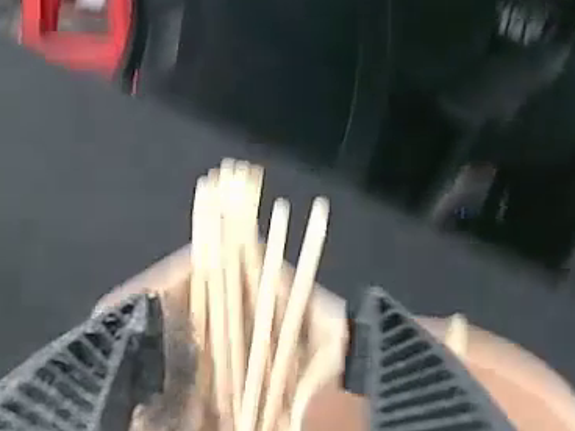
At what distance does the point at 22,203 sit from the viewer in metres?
0.462

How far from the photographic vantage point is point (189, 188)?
48.5cm

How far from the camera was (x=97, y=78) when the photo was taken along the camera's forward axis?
56.7 centimetres

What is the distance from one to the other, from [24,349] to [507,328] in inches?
10.71

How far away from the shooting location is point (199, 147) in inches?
20.29

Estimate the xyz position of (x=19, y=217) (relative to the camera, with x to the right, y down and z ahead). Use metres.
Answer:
(-0.176, 0.002, 0.454)

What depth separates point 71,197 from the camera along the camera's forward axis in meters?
0.470

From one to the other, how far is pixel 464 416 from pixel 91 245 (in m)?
0.375

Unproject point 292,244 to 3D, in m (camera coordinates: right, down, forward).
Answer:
(0.003, 0.018, 0.455)

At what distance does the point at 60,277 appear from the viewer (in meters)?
0.422

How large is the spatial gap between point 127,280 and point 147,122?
155 mm

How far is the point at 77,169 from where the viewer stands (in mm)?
490

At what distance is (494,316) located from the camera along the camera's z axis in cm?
43.0

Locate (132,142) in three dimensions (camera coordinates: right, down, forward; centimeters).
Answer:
(-11.5, -5.4, 51.5)

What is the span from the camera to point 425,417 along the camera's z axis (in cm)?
9.5
